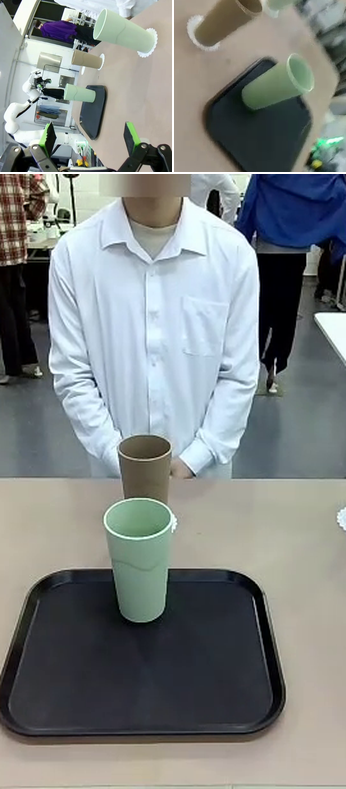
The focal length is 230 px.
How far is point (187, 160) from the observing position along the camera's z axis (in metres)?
0.399

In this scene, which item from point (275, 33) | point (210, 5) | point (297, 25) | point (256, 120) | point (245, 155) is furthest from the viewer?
point (297, 25)

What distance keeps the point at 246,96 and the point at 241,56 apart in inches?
5.04

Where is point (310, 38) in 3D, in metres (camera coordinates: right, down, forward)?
(0.217, -0.209, 0.984)

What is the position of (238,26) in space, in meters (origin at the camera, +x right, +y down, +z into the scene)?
(-0.046, -0.125, 0.477)

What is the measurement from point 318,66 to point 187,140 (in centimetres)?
66.5

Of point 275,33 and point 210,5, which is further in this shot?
point 275,33

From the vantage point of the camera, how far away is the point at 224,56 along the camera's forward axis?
575 mm

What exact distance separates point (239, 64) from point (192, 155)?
10.84 inches

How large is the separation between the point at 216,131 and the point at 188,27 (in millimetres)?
250

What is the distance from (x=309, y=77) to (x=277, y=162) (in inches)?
8.74

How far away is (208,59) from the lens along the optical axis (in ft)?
1.750

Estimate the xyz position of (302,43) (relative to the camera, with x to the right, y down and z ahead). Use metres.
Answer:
(0.167, -0.174, 0.912)

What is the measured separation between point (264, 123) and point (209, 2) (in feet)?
1.192

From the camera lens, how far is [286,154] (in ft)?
1.921

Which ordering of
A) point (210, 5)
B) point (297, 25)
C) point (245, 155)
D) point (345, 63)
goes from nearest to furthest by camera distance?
point (245, 155) < point (210, 5) < point (297, 25) < point (345, 63)

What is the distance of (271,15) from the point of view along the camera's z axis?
0.822 meters

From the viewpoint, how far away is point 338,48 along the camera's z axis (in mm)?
2523

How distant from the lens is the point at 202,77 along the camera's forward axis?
501 millimetres

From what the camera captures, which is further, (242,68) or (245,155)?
(242,68)

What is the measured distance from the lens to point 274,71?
478 mm

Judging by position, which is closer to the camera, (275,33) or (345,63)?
(275,33)

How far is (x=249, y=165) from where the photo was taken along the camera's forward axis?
0.487 meters
